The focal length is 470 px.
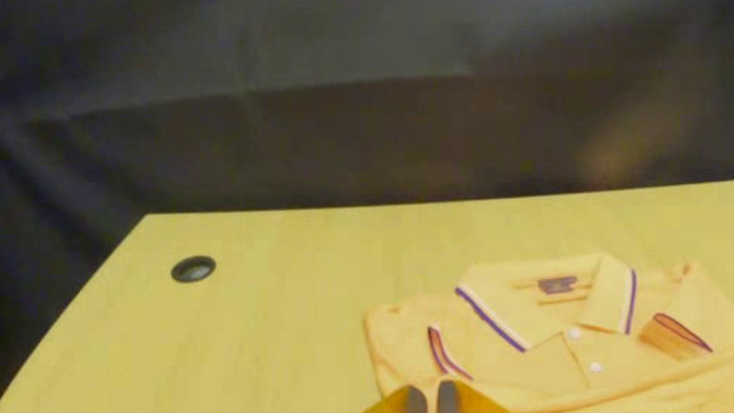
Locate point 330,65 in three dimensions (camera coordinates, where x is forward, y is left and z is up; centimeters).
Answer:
(62.9, 5.6, 22.9)

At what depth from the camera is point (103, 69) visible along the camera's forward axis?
0.648m

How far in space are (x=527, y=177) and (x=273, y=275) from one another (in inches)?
16.61

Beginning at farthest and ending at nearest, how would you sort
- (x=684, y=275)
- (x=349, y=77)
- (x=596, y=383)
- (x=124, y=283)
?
1. (x=349, y=77)
2. (x=124, y=283)
3. (x=684, y=275)
4. (x=596, y=383)

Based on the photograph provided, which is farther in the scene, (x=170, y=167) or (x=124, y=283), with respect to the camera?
(x=170, y=167)

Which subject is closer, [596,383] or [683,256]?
[596,383]

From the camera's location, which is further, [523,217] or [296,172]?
[296,172]

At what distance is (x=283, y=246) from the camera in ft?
1.951

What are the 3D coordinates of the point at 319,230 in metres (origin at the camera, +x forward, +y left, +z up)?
(0.624, 0.066, -0.038)

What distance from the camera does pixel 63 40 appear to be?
621 millimetres

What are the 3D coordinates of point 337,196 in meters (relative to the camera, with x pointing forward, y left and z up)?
(0.729, 0.047, 0.018)

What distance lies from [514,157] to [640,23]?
319 millimetres

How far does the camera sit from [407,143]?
678mm

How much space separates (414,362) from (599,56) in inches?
21.76

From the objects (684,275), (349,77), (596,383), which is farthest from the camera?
(349,77)

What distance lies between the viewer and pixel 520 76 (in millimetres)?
615

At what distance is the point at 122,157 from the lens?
2.372 feet

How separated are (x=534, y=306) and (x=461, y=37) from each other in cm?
42.6

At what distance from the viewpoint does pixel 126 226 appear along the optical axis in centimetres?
79.1

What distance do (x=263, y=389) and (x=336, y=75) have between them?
18.90 inches

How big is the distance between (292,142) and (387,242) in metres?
0.243

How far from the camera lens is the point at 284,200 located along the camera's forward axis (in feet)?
2.418

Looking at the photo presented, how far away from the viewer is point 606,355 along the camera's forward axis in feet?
1.125
